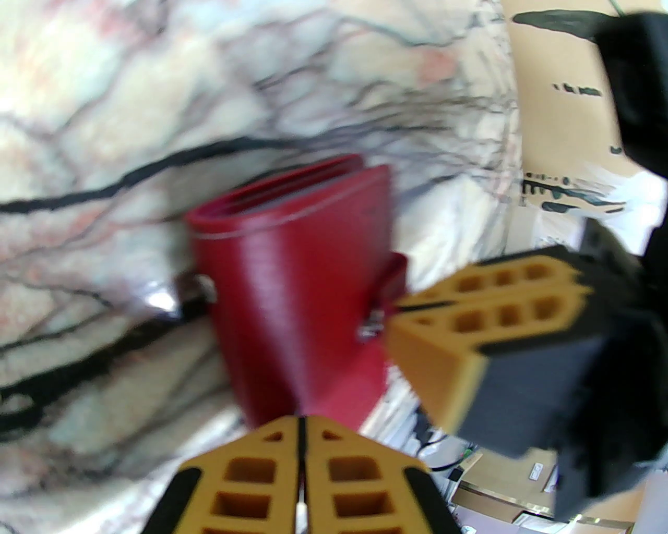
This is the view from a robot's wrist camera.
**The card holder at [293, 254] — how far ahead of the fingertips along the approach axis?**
0.3 in

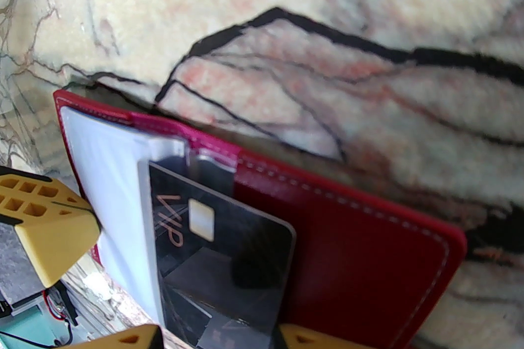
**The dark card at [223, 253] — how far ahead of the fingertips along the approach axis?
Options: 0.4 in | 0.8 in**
0.4 in

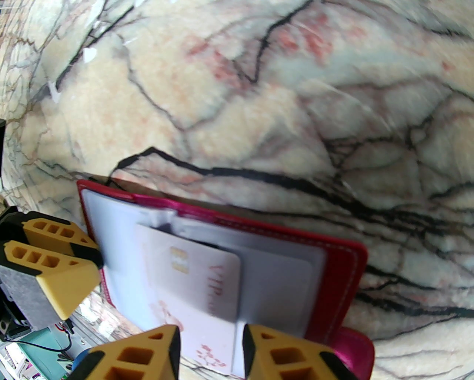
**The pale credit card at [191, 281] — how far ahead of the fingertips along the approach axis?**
0.7 in

